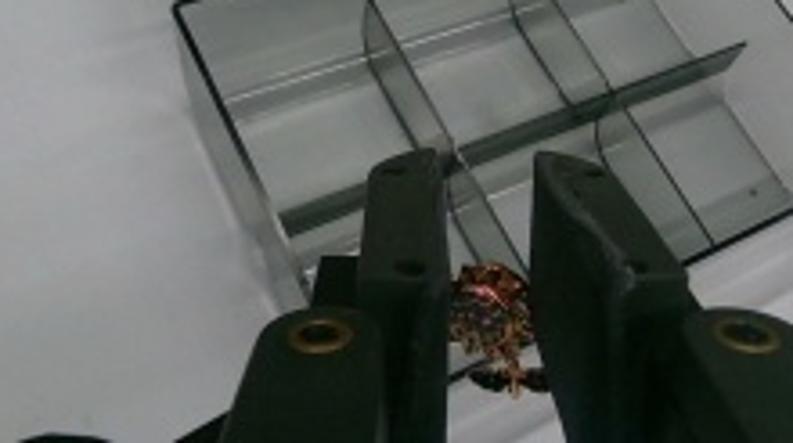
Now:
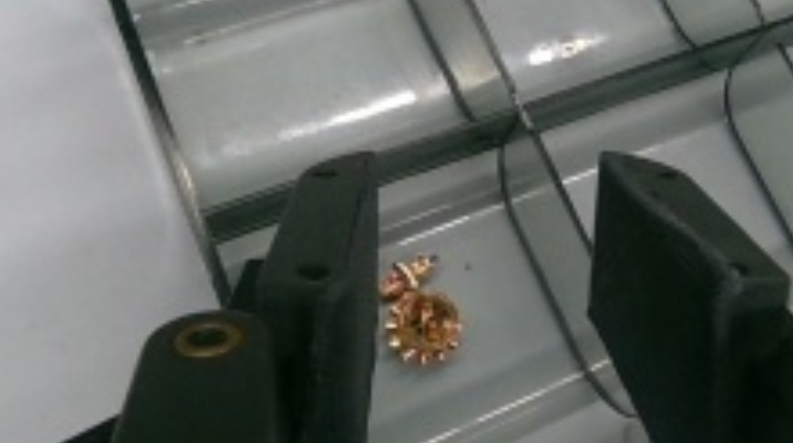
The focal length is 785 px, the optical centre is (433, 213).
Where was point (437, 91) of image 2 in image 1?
[403, 144]
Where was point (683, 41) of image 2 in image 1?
[563, 102]
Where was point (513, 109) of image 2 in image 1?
[452, 152]
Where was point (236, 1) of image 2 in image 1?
[267, 95]
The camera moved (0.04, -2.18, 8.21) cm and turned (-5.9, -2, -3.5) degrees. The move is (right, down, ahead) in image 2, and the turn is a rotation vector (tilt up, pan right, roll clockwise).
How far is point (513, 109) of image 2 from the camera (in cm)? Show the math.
Match in image 1: (452, 152)
Lens distortion: small
Corrected for the turn = (452, 152) rotated by (5.9, 2, 3.5) degrees = (486, 72)
Shift in y = 72 − 109 = -37 px
Pixels from centre = 72 − 213 = -141 px
Depth = (focal length × move down − pixels from centre × move ahead) ÷ shift = (785 × (-2.18) − (-141) × 8.21) ÷ (-37) = (-1711.3 − (-1157.61)) ÷ (-37) = -553.69 ÷ (-37) = 15.0 cm
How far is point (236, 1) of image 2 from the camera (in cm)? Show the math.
Match in image 1: (267, 95)
Lens distortion: small
Corrected for the turn = (267, 95) rotated by (5.9, 2, 3.5) degrees = (302, 3)
Shift in x = 302 − 236 = 66 px
Pixels from centre = 302 − 433 = -131 px
Depth = (focal length × move right − pixels from centre × move ahead) ÷ shift = (785 × 0.04 − (-131) × 8.21) ÷ 66 = (31.4 − (-1075.51)) ÷ 66 = 1106.91 ÷ 66 = 16.8 cm
